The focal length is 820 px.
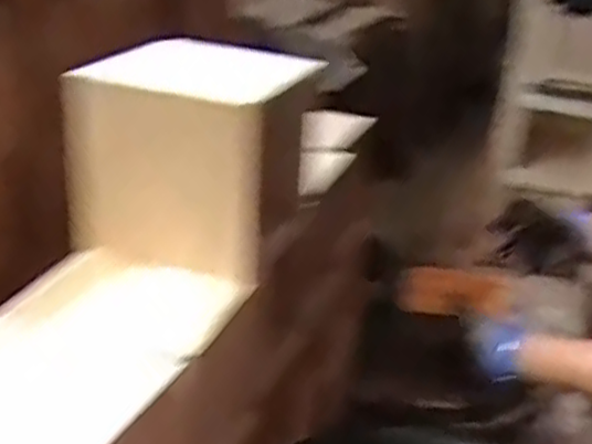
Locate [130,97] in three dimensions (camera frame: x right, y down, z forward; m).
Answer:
(-0.100, -0.075, 0.499)

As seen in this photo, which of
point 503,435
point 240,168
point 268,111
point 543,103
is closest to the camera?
point 240,168

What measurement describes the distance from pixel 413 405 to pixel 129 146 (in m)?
0.70

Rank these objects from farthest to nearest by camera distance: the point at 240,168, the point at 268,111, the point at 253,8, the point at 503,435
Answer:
the point at 253,8 > the point at 503,435 > the point at 268,111 > the point at 240,168

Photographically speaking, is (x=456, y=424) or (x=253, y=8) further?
(x=253, y=8)

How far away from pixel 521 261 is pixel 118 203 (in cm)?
61.1

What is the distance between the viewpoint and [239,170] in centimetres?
50.2

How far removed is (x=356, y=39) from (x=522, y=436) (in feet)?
5.09

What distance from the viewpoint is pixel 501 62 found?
2152mm

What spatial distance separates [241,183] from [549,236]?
59.8 centimetres

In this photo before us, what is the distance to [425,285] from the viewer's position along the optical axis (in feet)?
3.61

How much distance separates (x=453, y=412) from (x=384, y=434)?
466 millimetres

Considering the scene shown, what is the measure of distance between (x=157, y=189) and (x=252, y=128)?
77 mm

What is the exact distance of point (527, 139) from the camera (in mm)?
2025

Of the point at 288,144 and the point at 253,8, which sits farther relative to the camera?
the point at 253,8

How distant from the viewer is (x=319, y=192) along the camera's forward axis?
64.0 centimetres

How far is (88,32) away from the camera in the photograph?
819 millimetres

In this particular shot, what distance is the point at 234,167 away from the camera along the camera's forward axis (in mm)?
501

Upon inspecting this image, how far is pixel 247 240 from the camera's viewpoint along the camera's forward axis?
52.5cm

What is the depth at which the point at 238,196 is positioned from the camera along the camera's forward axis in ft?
1.67

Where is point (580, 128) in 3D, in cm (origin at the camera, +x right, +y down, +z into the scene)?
(64.7, -21.2, 185.1)

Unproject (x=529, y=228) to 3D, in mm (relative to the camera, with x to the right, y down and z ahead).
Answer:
(283, 7, 986)

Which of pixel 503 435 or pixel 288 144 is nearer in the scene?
pixel 288 144
